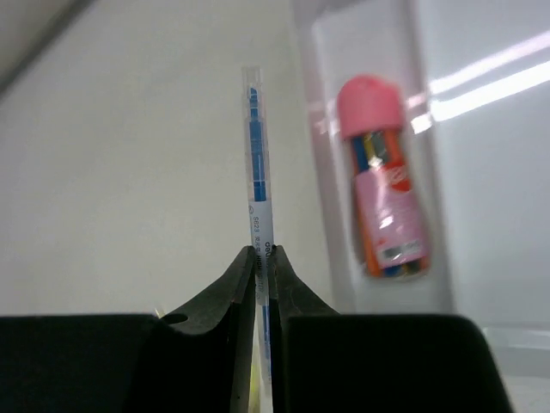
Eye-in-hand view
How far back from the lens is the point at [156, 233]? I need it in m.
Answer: 0.363
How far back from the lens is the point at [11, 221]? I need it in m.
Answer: 0.520
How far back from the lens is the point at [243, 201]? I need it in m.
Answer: 0.306
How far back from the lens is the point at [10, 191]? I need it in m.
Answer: 0.517
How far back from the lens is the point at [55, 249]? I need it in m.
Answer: 0.462
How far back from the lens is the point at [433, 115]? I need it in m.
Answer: 0.225
